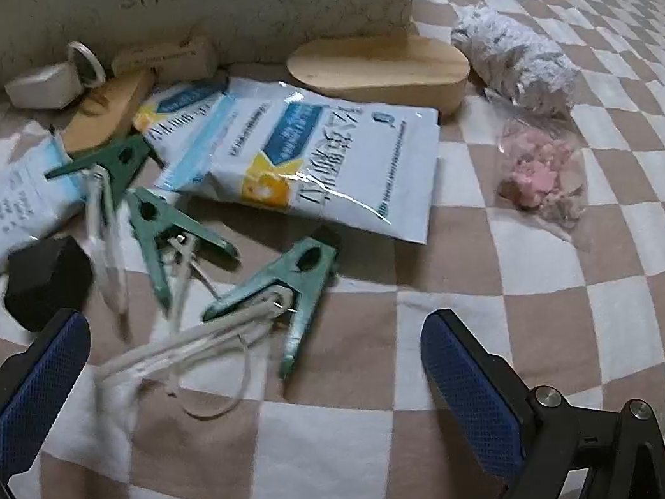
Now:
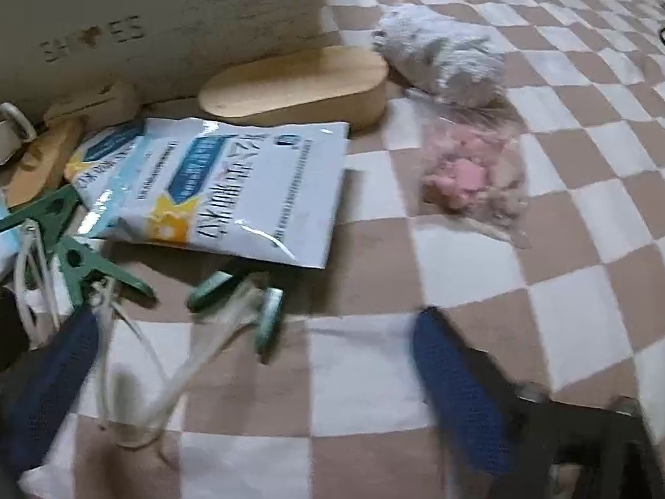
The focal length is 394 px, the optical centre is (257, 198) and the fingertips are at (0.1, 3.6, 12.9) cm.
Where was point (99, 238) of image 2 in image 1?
[180, 192]
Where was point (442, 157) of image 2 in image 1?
[521, 157]
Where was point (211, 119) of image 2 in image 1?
[301, 86]
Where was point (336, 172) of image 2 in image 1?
[432, 155]
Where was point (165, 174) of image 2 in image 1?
[259, 134]
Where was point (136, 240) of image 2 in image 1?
[222, 198]
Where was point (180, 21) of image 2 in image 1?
out of view
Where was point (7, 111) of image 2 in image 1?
[76, 52]
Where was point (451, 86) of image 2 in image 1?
[528, 92]
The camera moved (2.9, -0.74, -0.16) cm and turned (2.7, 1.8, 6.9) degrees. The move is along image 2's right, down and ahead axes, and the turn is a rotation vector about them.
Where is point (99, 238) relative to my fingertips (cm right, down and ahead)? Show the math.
Match in image 1: (180, 192)
Lens distortion: too large to triangulate
Estimated depth ~ 14.3 cm
Right of the camera ~ -6.1 cm
Down from the camera ~ 1.5 cm
From the fingertips = (right, down, depth) - fingertips = (-6.1, 1.5, 14.3) - (0.1, 3.6, 12.9) = (-6.2, -2.1, 1.4) cm
Between the fingers? no
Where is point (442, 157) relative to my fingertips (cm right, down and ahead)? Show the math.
Match in image 1: (521, 157)
Lens distortion: too large to triangulate
Estimated depth ~ 14.1 cm
Right of the camera ~ 7.2 cm
Down from the camera ~ -1.6 cm
From the fingertips = (right, down, depth) - fingertips = (7.2, -1.6, 14.1) - (0.1, 3.6, 12.9) = (7.1, -5.2, 1.2) cm
Between the fingers? no
